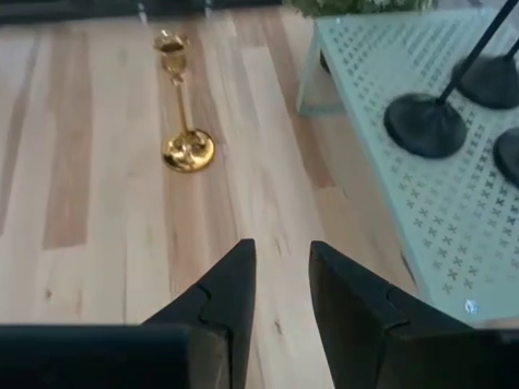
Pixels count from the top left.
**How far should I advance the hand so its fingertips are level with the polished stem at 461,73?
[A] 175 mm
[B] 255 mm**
[A] 175 mm

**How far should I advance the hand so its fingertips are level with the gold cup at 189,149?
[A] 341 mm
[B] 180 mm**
[A] 341 mm

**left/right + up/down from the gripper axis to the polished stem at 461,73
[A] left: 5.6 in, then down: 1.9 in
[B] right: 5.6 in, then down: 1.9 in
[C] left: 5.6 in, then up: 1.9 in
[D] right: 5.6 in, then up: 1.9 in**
[D] right: 5.6 in, then up: 1.9 in

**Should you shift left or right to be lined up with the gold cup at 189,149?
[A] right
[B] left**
[B] left

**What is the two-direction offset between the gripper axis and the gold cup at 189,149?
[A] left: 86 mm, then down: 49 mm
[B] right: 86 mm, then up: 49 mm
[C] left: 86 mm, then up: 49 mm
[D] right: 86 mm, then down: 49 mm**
[A] left: 86 mm, then down: 49 mm

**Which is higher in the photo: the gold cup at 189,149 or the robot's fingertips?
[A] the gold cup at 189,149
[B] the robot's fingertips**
[A] the gold cup at 189,149

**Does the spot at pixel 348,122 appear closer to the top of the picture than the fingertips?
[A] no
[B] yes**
[B] yes

